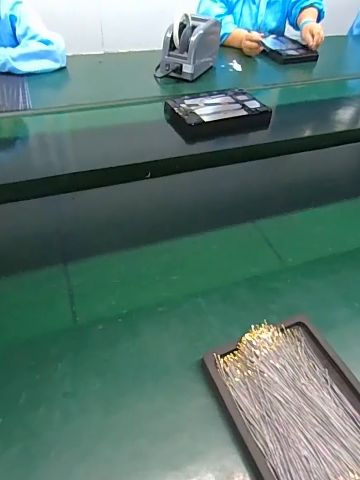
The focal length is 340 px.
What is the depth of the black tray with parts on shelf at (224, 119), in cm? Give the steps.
Opposite edges: (167, 123), (264, 104)
True size: about 26.5 cm
Apparent size = sqrt((264 - 167)^2 + (123 - 104)^2) = 99 px
Distance = focal length * true size / apparent size = 340 * 26.5 / 99 = 91.0 cm
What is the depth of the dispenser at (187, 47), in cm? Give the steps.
Opposite edges: (187, 13), (187, 81)
True size: about 20.7 cm
Apparent size = 81 - 13 = 68 px
Distance = focal length * true size / apparent size = 340 * 20.7 / 68 = 103.5 cm
